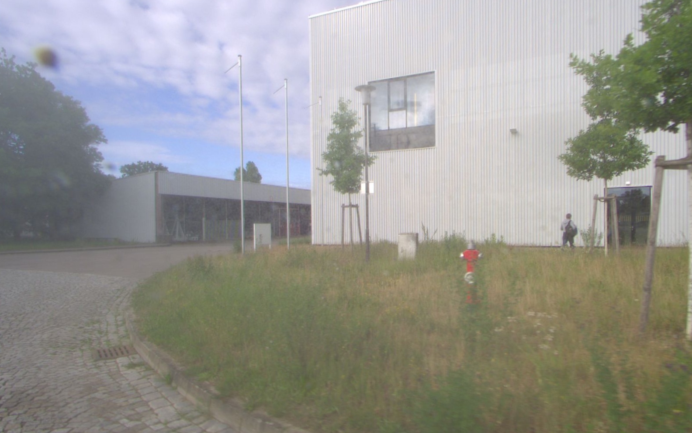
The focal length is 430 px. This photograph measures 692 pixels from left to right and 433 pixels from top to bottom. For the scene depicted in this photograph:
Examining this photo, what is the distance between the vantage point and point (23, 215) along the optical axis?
128 feet

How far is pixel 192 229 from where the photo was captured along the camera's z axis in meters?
40.7

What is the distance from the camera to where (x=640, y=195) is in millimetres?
22806

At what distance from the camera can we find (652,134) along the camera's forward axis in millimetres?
5207

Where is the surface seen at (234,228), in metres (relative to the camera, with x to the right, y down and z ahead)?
(-10.89, 1.18, 43.01)

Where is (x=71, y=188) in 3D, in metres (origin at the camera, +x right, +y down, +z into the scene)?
(-21.99, -2.13, 36.10)

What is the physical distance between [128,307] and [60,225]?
39.8 meters

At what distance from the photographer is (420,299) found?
24.7 ft

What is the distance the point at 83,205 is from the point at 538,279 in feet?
134

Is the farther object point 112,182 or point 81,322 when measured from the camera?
point 112,182

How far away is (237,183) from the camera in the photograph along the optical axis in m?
43.1

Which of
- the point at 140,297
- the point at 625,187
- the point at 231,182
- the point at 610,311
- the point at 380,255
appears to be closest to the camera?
the point at 610,311

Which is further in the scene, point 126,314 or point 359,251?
point 359,251

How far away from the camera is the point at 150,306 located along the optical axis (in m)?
7.94

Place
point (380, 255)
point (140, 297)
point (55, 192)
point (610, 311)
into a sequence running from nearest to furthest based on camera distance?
1. point (610, 311)
2. point (140, 297)
3. point (380, 255)
4. point (55, 192)

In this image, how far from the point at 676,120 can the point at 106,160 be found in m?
48.0

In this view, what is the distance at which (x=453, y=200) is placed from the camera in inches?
946

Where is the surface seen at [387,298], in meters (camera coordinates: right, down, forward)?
(0.81, 1.52, 8.16)

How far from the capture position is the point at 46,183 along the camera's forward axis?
105ft

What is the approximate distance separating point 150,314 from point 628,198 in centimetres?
2157

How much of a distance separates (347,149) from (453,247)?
18.0 ft

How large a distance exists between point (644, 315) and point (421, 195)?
1931cm
